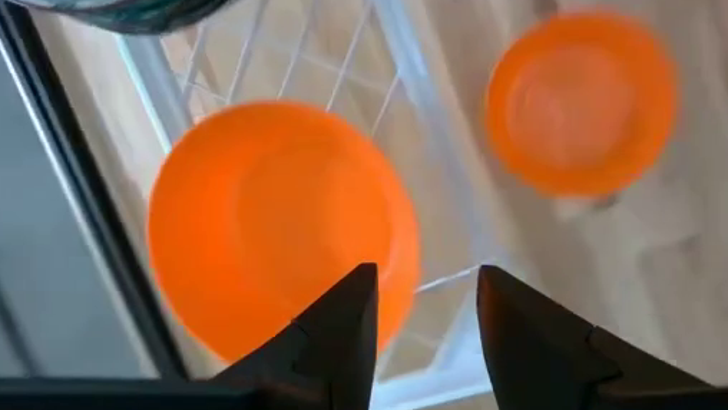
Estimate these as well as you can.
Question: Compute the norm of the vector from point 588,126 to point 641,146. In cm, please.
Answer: 4 centimetres

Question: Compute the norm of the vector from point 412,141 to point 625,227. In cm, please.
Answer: 18 centimetres

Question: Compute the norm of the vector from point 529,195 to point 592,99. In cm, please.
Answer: 8 centimetres

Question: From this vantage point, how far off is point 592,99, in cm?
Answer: 33 centimetres

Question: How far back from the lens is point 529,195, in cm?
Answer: 35 centimetres

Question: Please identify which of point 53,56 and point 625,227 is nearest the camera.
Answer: Point 625,227

